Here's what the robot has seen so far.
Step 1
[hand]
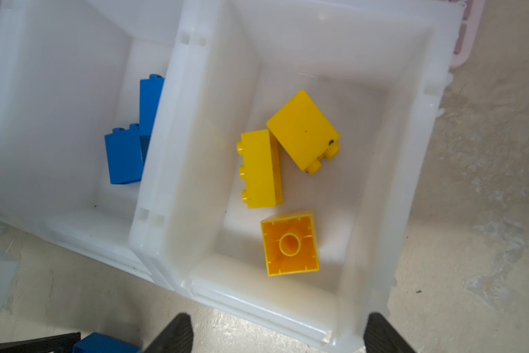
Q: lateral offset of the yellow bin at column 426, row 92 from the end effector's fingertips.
66 mm to the right
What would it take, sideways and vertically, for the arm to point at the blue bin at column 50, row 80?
150 mm to the left and 70 mm up
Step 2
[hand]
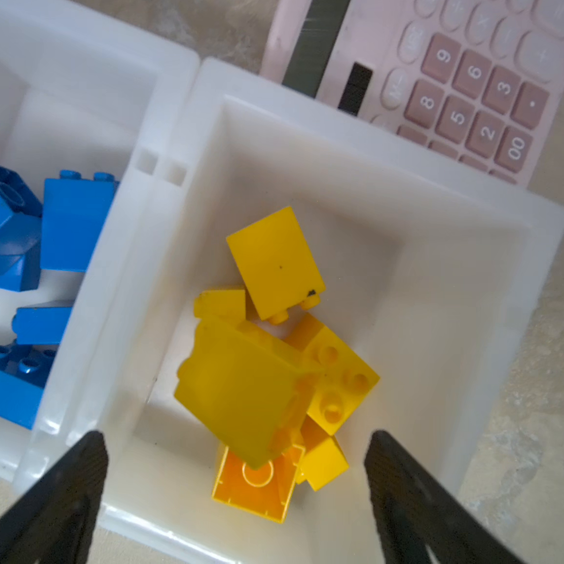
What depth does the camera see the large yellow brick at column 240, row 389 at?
About 110 mm
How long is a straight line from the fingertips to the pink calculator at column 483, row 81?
About 190 mm
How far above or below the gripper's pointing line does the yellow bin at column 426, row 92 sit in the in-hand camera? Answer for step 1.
72 mm up
